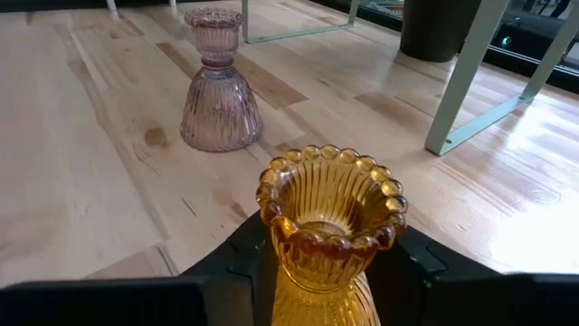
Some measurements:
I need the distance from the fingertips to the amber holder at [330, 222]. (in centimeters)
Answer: about 0.6 centimetres
